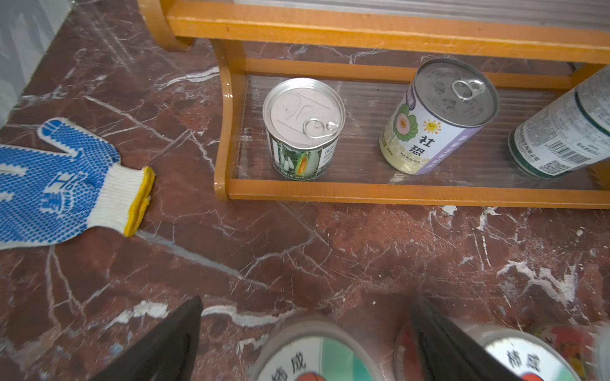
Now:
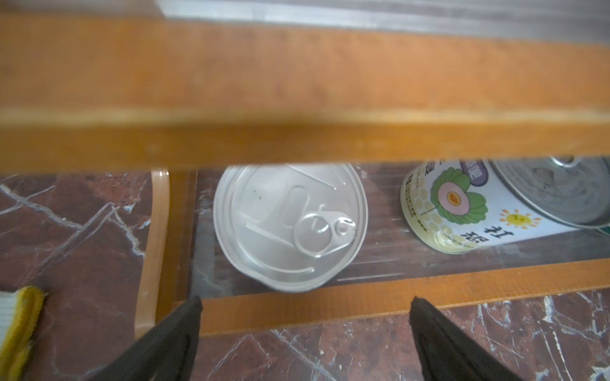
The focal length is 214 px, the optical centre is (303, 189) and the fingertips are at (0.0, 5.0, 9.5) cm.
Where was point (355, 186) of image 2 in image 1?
[341, 108]
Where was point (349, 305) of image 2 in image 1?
[335, 191]
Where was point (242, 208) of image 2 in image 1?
[276, 113]
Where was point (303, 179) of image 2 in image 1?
[311, 102]
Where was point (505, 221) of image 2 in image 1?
[426, 130]
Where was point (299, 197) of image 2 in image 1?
[308, 111]
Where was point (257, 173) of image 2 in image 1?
[285, 97]
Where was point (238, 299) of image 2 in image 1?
[267, 181]
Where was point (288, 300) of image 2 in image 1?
[297, 184]
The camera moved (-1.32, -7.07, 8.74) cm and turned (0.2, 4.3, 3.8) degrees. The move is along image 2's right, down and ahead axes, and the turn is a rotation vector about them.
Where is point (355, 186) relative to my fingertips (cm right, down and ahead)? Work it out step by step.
Match in image 1: (341, 108)
Lens distortion: small, but non-square pixels can throw off triangulation
Depth ~ 11.3 cm
Right of the camera = (x - centre x) * depth / focal length = (355 - 303) * 11.3 / 214 = 2.7 cm
Down from the camera = (y - centre y) * depth / focal length = (186 - 189) * 11.3 / 214 = -0.2 cm
Offset = (right, down, depth) - fingertips = (2.7, -0.2, 11.3) - (0.0, 5.0, 9.5) = (2.7, -5.2, 1.8) cm
Is that point where the fingertips would close? no
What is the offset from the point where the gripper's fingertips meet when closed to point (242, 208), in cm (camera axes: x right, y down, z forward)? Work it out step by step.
Match in image 1: (276, 113)
Lens distortion: small, but non-square pixels can throw off triangulation
Depth ~ 10.2 cm
Right of the camera = (x - centre x) * depth / focal length = (242 - 303) * 10.2 / 214 = -2.9 cm
Down from the camera = (y - centre y) * depth / focal length = (208 - 189) * 10.2 / 214 = 0.9 cm
Offset = (right, down, depth) - fingertips = (-2.9, 0.9, 10.2) - (0.0, 5.0, 9.5) = (-2.9, -4.1, 0.7) cm
Is that point where the fingertips would close? no
